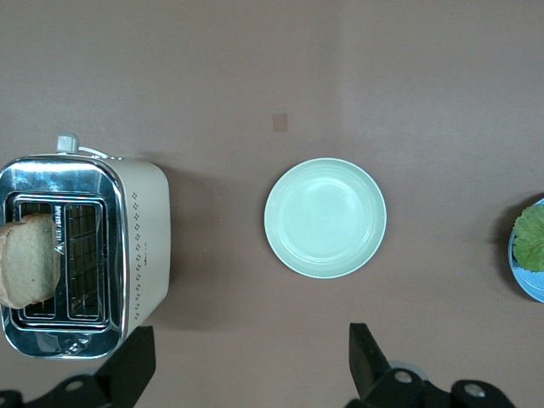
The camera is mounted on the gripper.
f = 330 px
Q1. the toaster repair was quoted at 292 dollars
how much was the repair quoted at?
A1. 292 dollars

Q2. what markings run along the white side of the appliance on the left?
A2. there's a column of small dark decorative marks down its side.

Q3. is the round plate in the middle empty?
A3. yes, it's empty

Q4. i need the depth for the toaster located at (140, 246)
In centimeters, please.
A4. 42.3 cm

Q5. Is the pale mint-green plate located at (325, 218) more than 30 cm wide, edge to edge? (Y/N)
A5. N

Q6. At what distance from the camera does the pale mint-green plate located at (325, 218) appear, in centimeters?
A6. 55.2 cm

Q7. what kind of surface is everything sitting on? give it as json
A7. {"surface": "plain beige-grey flat surface"}

